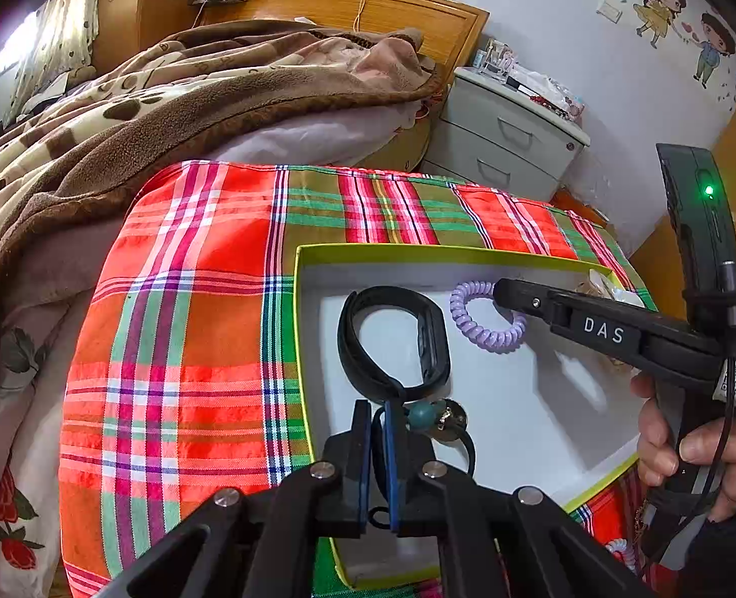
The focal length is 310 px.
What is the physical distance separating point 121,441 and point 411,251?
0.180 metres

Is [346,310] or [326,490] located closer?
[326,490]

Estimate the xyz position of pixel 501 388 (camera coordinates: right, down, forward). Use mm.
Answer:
(76, 50, 159)

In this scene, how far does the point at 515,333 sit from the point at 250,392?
0.156 meters

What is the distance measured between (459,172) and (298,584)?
0.936m

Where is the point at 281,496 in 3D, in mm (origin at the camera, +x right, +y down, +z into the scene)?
(-22, 49, 64)

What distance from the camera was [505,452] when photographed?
0.135 meters

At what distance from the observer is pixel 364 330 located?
0.537 feet

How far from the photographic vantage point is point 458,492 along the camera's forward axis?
0.215 feet

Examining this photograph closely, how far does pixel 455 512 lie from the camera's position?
58 mm

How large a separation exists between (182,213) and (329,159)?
12.76 inches

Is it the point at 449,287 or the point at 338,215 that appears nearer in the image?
the point at 449,287

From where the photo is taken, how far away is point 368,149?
1.797 ft

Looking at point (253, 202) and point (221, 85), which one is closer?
point (253, 202)

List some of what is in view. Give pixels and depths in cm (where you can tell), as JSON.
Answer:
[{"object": "small green bead", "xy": [422, 416], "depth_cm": 12.8}, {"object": "brown paw-print blanket", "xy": [144, 114]}, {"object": "lilac spiral hair tie", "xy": [487, 317]}, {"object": "black looped wristband", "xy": [396, 340], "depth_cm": 16.4}]

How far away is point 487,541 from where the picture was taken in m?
0.047

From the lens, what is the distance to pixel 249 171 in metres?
0.226

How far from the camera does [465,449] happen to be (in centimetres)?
13.3
